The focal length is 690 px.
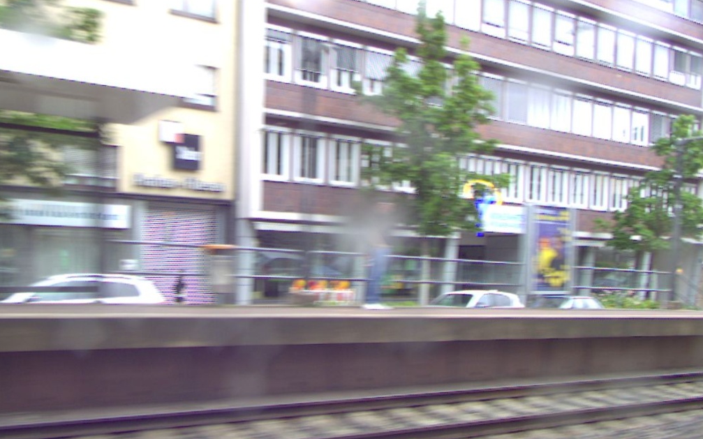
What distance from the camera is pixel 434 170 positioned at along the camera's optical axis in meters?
21.0

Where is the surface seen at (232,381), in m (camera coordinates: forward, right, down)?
(8.87, -1.57, 2.06)

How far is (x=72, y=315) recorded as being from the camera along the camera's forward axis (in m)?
6.89

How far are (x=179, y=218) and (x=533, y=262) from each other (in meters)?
15.0

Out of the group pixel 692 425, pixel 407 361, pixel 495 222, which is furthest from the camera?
pixel 495 222

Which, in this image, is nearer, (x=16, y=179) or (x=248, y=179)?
(x=16, y=179)

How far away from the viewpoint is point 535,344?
1294 cm

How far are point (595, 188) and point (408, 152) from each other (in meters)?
13.5

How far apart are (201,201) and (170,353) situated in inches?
637

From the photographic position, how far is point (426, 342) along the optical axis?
11.2 m

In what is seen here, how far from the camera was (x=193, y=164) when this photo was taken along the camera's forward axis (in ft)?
70.9

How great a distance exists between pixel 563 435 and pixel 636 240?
83.7ft

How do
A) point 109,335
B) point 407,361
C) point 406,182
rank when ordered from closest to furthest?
point 109,335, point 407,361, point 406,182

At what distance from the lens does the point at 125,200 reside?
20140 millimetres

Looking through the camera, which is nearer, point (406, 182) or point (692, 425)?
point (692, 425)

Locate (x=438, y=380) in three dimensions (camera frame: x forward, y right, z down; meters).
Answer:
(9.33, 1.14, 2.06)

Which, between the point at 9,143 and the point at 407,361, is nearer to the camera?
the point at 407,361

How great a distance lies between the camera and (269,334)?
28.4 ft

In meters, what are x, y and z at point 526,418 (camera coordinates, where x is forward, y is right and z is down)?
(7.88, 1.91, 2.13)

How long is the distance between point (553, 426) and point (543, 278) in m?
8.09

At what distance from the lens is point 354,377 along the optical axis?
10087 mm

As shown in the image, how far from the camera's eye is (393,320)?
32.0 ft

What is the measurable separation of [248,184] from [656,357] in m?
12.2
